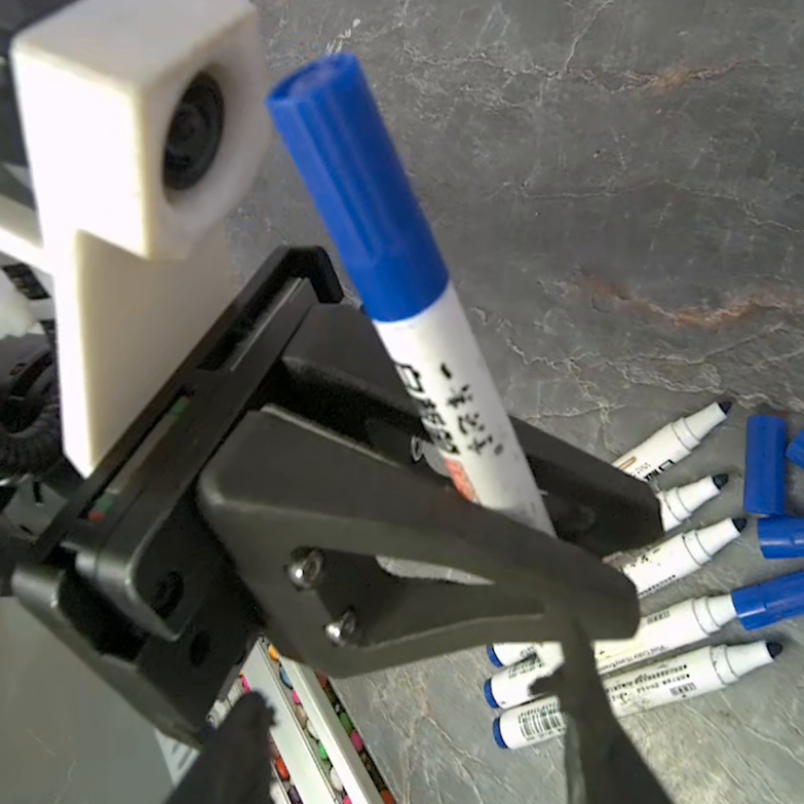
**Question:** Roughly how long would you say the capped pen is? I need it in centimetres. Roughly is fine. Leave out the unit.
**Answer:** 8

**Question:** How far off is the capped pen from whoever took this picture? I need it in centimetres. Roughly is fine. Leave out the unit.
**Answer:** 11

